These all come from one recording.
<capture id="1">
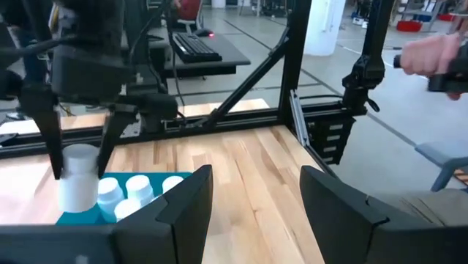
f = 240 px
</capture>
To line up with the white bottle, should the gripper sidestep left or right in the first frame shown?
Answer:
left
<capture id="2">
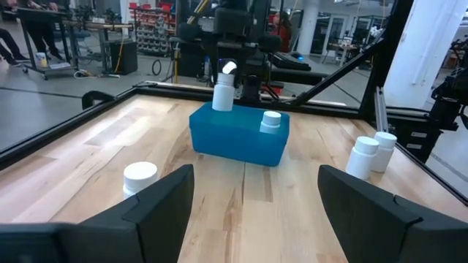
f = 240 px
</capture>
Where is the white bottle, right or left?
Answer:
right
